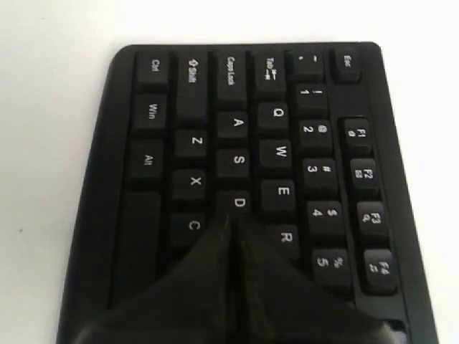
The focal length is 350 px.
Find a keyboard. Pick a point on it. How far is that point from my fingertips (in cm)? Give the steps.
Where the fingertips would meet: at (234, 256), depth ≈ 12.0 cm
Keyboard: at (276, 132), depth ≈ 16.2 cm
Forward = object depth − fingertip depth = 16.2 − 12.0 = 4.2 cm
Right of the fingertips ≈ 2.0 cm
Down from the fingertips ≈ -4.5 cm
Straight-line distance = √(forward² + right² + down²) = √(4.2² + 2.0² + (-4.5)²) = 6.5 cm
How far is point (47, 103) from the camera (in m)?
0.185
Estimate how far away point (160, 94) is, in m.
0.168
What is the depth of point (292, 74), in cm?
17.1
